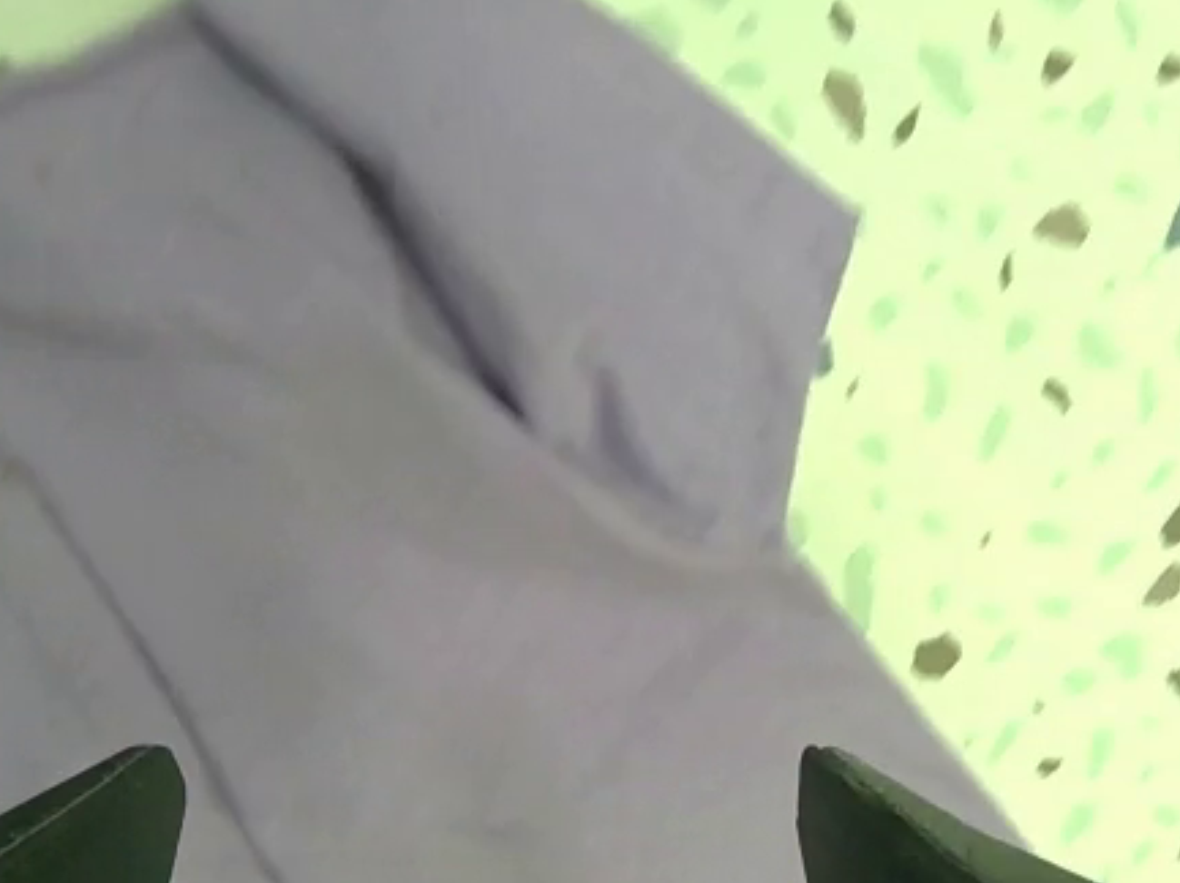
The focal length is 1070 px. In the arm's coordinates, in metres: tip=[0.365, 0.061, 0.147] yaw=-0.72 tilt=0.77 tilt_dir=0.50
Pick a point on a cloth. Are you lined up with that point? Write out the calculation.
Cloth: at (282, 388)
Where the gripper would land, going straight down: (336, 619)
Gap right in the image ≈ -0.013 m
Gap up in the image ≈ 0.060 m
Image right, in the arm's axes = (cos(yaw), sin(yaw)) = (cos(-0.72), sin(-0.72)) = (0.752, -0.659)
Image up, in the arm's axes = (-sin(yaw), cos(yaw)) = (0.659, 0.752)
Move = gap right · image right + gap up · image up = -0.013 · (0.752, -0.659) + 0.060 · (0.659, 0.752) = (0.030, 0.054) m
New position = tip + move = (0.365, 0.061) + (0.030, 0.054) = (0.395, 0.115) m
Length of the move = √(0.030² + 0.054²) = 0.062 m
Lined up (within 0.02 m)? 0.062 ≥ 0.02, so no
